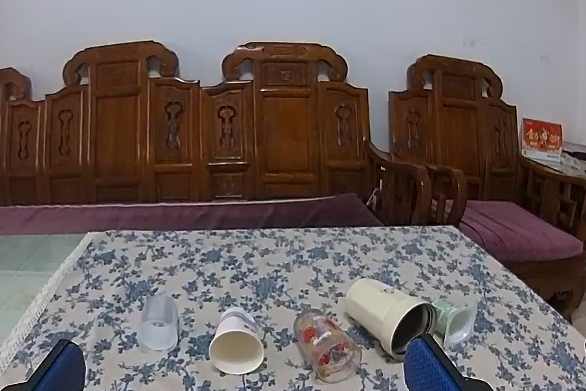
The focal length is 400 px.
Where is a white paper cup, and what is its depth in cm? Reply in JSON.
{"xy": [237, 350], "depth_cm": 50.4}
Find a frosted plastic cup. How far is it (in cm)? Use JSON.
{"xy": [158, 327], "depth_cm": 54.5}
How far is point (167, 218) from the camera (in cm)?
143.8
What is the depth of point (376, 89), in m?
1.611
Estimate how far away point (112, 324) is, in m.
0.611
